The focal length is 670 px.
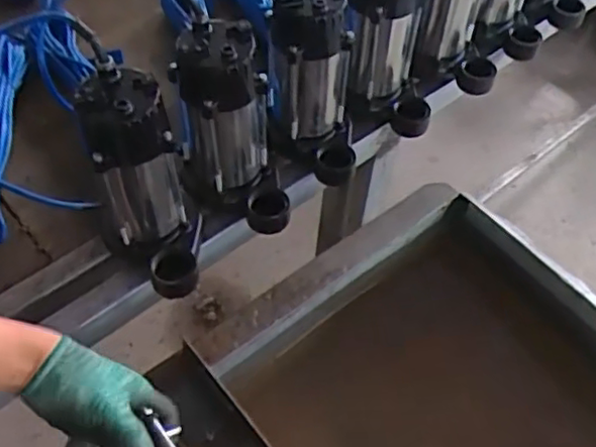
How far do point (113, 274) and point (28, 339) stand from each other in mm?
227

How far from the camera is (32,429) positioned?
57.35 inches

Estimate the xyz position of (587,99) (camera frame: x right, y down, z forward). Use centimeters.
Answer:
(99.2, -42.6, 228.8)

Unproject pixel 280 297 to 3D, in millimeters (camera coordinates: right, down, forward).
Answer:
(-22, 90, 814)

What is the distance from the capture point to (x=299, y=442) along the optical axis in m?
0.896

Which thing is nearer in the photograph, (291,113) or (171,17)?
(291,113)

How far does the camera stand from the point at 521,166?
1995mm

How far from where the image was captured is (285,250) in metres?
1.782

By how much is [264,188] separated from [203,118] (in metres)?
0.150

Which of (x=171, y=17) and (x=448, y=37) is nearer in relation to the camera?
(x=448, y=37)

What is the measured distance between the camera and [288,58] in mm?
827

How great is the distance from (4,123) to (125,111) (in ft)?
1.186

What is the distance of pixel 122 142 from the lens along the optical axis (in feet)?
2.216

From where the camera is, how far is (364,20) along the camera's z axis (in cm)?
89.0

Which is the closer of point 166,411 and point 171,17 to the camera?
point 166,411

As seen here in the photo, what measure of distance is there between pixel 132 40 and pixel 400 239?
2.121 ft

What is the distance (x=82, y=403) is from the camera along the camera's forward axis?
23.38 inches

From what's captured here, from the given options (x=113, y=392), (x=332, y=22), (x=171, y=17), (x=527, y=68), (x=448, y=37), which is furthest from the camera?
(x=527, y=68)

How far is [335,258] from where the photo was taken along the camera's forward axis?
85.3 cm

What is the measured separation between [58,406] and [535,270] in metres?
0.615

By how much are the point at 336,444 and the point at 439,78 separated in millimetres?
581

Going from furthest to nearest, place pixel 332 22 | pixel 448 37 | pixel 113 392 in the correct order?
pixel 448 37 > pixel 332 22 > pixel 113 392

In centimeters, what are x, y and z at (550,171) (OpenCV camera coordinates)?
(78.4, -16.3, 207.9)
